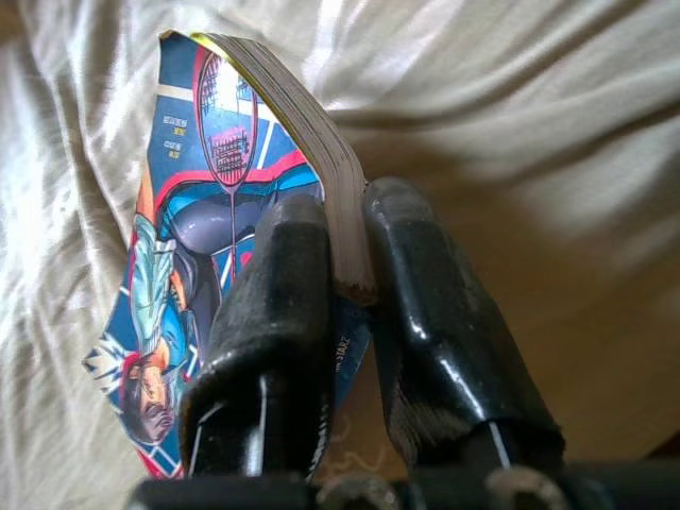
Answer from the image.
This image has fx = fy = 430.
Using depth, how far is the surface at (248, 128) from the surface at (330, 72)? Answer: The Euclidean distance from the surface at (248, 128) to the surface at (330, 72) measures 5.4 centimetres.
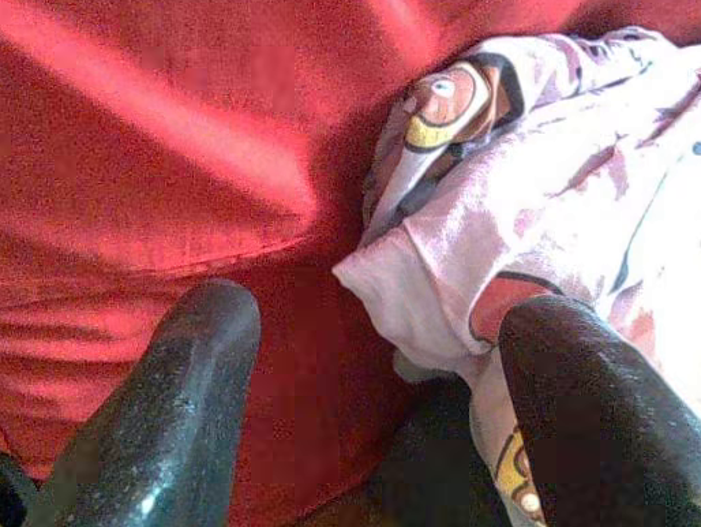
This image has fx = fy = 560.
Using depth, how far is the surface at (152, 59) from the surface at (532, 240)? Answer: The Euclidean distance from the surface at (152, 59) to the surface at (532, 240) measures 21.5 centimetres.
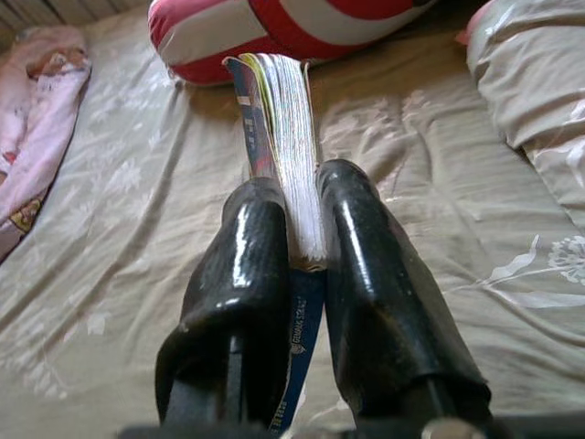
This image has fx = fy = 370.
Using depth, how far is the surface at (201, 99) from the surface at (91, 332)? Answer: The Euclidean distance from the surface at (201, 99) to the surface at (91, 332) measures 51.5 centimetres.
